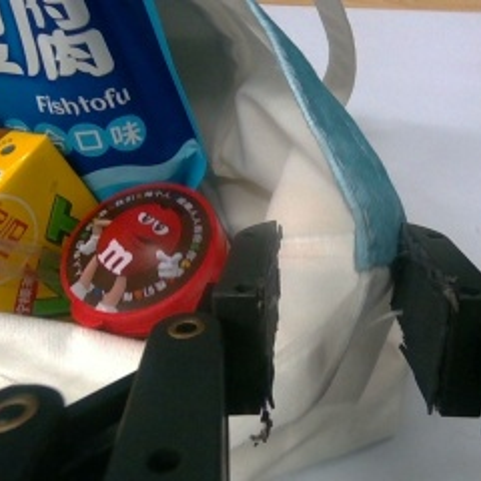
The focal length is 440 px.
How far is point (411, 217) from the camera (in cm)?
25.7
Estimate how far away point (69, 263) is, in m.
0.172
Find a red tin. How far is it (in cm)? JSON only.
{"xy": [143, 253], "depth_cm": 16.7}
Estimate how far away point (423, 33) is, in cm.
35.7
